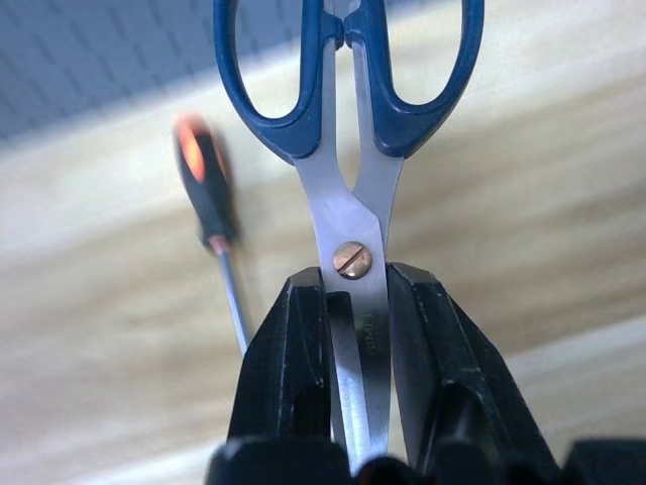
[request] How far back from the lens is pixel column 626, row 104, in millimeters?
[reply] 214
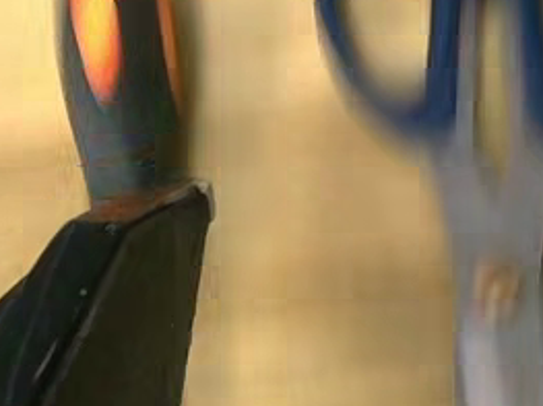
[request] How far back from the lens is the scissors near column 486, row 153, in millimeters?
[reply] 166
